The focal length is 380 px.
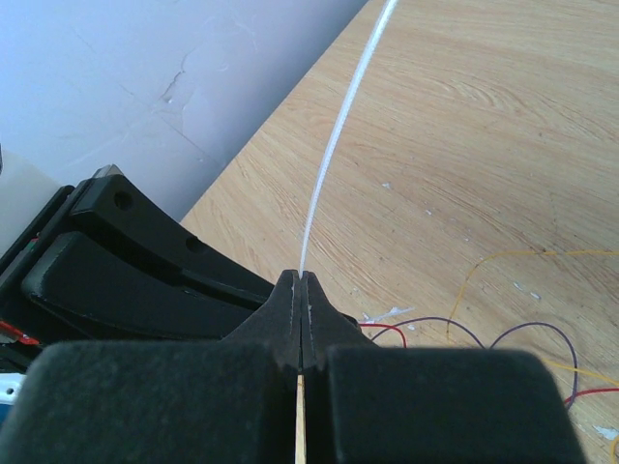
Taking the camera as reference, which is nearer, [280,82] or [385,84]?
[385,84]

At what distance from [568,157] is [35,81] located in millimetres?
631

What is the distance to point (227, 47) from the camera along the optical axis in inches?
24.01

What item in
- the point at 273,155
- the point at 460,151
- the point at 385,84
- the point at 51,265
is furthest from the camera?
the point at 273,155

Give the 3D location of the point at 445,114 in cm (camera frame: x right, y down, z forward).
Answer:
(15.9, -14.3, 45.0)

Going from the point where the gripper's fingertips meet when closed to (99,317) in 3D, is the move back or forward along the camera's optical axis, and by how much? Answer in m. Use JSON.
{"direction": "back", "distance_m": 0.026}

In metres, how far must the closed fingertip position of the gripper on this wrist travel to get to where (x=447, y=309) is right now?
0.251

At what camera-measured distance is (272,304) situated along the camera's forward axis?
4.15 inches

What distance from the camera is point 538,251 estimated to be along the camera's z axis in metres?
0.334

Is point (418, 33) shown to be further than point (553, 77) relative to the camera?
Yes

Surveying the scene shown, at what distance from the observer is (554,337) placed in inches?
11.84

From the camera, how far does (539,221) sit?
344 millimetres

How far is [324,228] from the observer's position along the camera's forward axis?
478 millimetres

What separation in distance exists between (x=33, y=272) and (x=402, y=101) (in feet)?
1.536

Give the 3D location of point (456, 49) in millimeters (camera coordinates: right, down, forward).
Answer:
(185, -237, 484)

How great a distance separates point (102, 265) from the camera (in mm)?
130

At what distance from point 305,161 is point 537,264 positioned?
330 millimetres

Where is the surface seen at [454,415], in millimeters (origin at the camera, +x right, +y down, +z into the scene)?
(12, 15, 31)

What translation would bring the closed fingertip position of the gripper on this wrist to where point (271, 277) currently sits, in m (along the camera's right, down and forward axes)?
(-0.047, 0.038, 0.343)

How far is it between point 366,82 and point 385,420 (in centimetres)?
57.7

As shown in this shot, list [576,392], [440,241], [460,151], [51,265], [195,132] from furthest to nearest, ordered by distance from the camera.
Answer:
[195,132]
[460,151]
[440,241]
[576,392]
[51,265]

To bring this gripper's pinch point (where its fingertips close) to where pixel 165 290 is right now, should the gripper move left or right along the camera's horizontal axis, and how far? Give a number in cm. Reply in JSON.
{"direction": "left", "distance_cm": 4.9}

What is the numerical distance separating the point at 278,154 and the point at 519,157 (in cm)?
34.0

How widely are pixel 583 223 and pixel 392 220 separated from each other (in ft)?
0.584

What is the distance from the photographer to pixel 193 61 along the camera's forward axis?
592 mm

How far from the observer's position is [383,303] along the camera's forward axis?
0.393m

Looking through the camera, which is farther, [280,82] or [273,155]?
[280,82]
